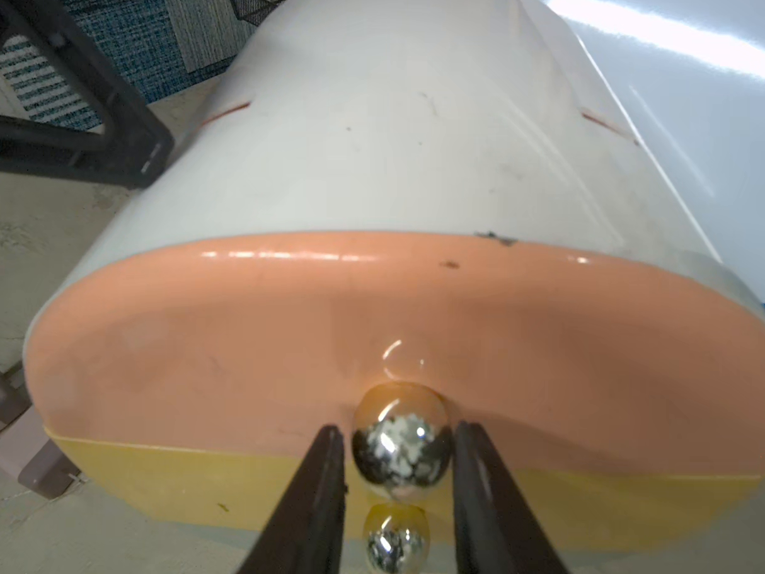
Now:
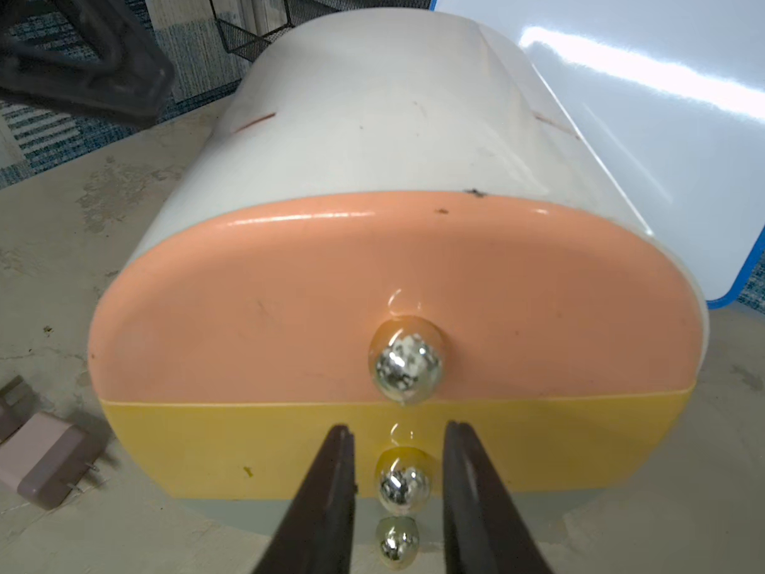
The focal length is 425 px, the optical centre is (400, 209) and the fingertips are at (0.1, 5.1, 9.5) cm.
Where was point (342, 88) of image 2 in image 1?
[335, 78]
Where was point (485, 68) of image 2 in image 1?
[521, 51]
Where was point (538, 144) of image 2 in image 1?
[588, 159]
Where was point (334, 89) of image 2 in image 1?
[325, 79]
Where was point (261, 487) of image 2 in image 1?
[237, 519]
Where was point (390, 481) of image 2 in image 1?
[379, 542]
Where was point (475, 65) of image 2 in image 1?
[507, 46]
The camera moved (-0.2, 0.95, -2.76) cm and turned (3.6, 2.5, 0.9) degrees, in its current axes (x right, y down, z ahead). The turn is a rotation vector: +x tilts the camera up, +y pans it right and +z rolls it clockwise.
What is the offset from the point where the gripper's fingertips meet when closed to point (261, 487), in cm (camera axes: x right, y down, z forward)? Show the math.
Same point in image 1: (237, 519)
Lens distortion: small
Corrected for the turn = (237, 519) rotated by (-3.6, -2.5, -0.9) degrees = (212, 571)
Shift in y = 571 − 487 = 84 px
Pixels from centre = 571 − 209 = 362 px
Depth = (focal length × move down − pixels from centre × move ahead) ÷ shift = (425 × 0.95 − 362 × (-2.76)) ÷ 84 = (403.75 − (-999.12)) ÷ 84 = 1402.87 ÷ 84 = 16.7 cm
Right of the camera ≈ -5.5 cm
Down from the camera ≈ 10.2 cm
From the fingertips = (right, down, depth) − fingertips = (-5.5, 10.2, 16.7) − (0.1, 5.1, 9.5) = (-5.6, 5.1, 7.2) cm
Between the fingers? no
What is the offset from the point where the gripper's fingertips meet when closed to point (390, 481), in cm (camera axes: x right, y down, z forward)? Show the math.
Same point in image 1: (379, 542)
Lens distortion: small
Corrected for the turn = (379, 542) rotated by (-3.6, -2.5, -0.9) degrees = (364, 589)
Shift in y = 589 − 481 = 108 px
Pixels from centre = 589 − 209 = 380 px
Depth = (focal length × move down − pixels from centre × move ahead) ÷ shift = (425 × 0.95 − 380 × (-2.76)) ÷ 108 = (403.75 − (-1048.8)) ÷ 108 = 1452.55 ÷ 108 = 13.4 cm
Right of the camera ≈ -0.3 cm
Down from the camera ≈ 8.0 cm
From the fingertips = (right, down, depth) − fingertips = (-0.3, 8.0, 13.4) − (0.1, 5.1, 9.5) = (-0.4, 2.9, 3.9) cm
Between the fingers? no
